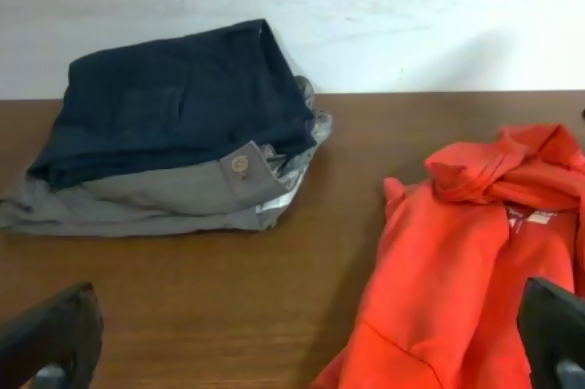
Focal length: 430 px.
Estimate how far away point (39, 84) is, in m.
0.615
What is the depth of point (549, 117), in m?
0.555
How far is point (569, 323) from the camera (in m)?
0.077
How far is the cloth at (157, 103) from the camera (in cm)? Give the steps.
Actual span ≈ 24.1 cm
Endpoints: (56, 118), (294, 85)
Span in the image = √((294 - 56)² + (118 - 85)²) = 240 px
Distance = focal length · actual span / span in the image = 430 · 24.1 / 240 = 43.2 cm
